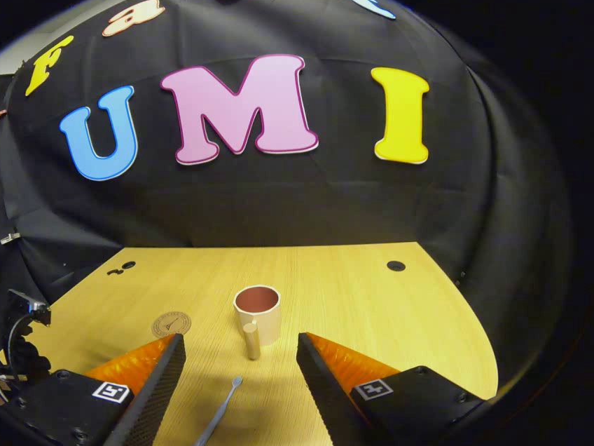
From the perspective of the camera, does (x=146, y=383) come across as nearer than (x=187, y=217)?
Yes

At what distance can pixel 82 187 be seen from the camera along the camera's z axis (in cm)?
48.0

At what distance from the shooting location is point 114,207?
56.2cm

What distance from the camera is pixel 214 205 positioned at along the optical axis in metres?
0.592

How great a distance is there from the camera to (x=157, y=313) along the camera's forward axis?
0.390 metres

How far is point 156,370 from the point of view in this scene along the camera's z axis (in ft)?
0.231

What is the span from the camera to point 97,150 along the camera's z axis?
0.424 meters

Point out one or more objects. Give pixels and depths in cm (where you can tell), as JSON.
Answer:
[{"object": "coaster", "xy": [171, 325], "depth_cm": 36.2}, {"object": "toothbrush", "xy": [218, 416]}, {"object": "cup", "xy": [258, 319], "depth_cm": 30.0}]

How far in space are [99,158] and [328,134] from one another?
2.085 feet

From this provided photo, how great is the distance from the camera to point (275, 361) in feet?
0.981

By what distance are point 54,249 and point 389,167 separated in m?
1.236

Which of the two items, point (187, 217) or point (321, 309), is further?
point (187, 217)

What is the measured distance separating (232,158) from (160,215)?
31.4 cm

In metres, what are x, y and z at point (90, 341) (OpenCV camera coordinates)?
(-0.420, 0.292, 0.260)

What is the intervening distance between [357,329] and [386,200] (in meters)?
0.399

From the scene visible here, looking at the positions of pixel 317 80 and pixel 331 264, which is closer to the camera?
pixel 317 80

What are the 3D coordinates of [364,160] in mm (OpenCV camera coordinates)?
(181, -178, 546)

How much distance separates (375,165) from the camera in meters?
0.554
